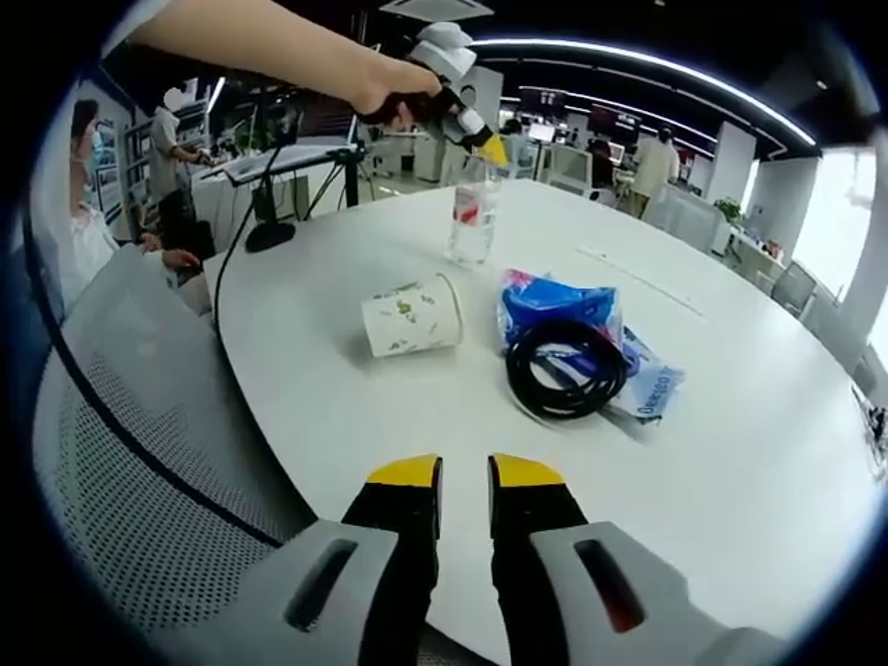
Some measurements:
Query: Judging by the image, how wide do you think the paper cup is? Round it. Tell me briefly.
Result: Around 2 inches across.
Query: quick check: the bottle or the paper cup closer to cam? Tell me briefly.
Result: The paper cup is in front.
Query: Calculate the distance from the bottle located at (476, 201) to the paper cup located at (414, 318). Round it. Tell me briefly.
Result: ~8 inches
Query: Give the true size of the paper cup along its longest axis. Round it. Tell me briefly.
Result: My estimate is 3 inches.
